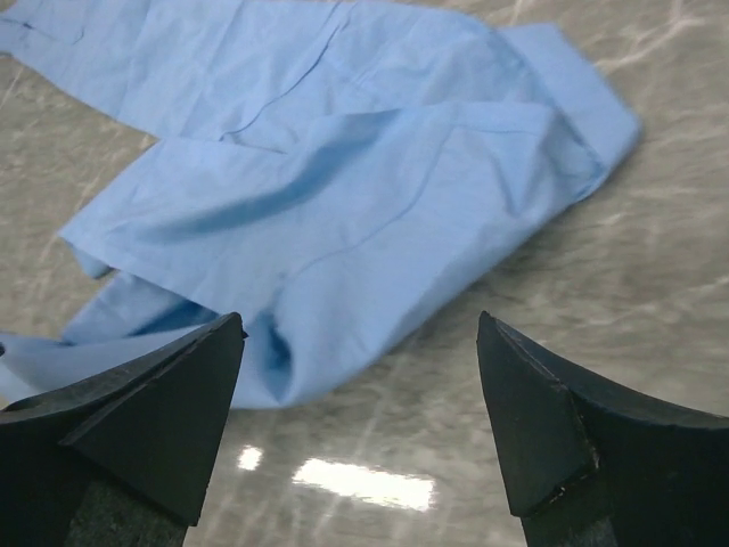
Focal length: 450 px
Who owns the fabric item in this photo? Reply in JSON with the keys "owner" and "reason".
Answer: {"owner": null, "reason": "The photo doesn't show who owns it."}
Depth ordering question: the surface at 97,439 in front of the surface at 493,177 relative to the camera? Write 1 for yes and 0 for no.
Answer: 1
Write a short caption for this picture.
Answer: Gripper above crumpled blue cloth
Measure the straight-line distance from the shirt located at 342,194 to the surface at 97,439. (Unit: cm) Reply in plain English.
Answer: The actual distance between the shirt located at 342,194 and the surface at 97,439 is close to 29.5 centimetres.
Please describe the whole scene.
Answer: A light blue piece of fabric lies folded and rumpled on a grey-brown surface with pale, marble-like veins. Two dark gripper fingers reach in from the bottom corners, and a bright patch of light reflects off the surface between them.
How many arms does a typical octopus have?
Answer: A typical octopus has eight arms.
What's the depth of the shirt located at 342,194 in this frame (cm)? Reply in plain English.
Answer: The shirt located at 342,194 lies at roughly 35.3 centimetres from the camera.
